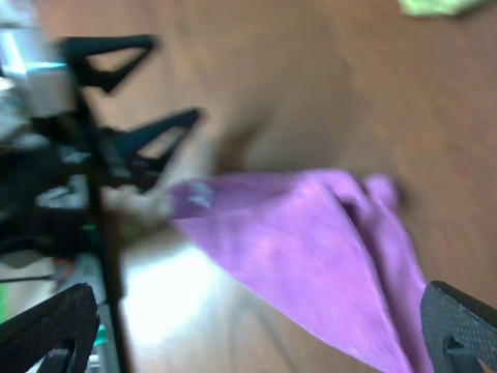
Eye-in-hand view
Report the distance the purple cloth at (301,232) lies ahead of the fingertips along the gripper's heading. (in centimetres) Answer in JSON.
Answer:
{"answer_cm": 27.0}
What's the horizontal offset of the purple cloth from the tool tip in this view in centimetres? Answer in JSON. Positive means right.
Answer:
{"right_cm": 5.5}
